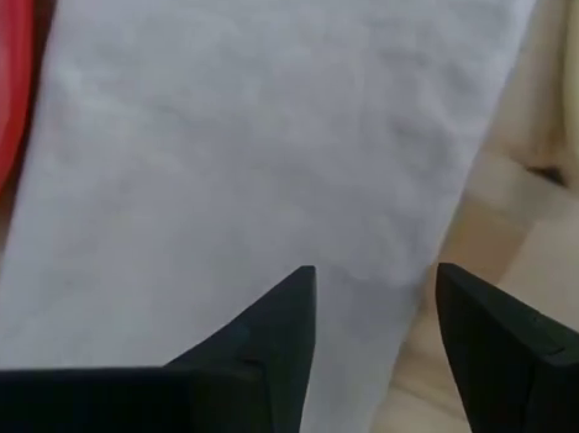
Operator: How far is the napkin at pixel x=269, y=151 from my fingertips? Round it.
Robot: Around 5 centimetres.
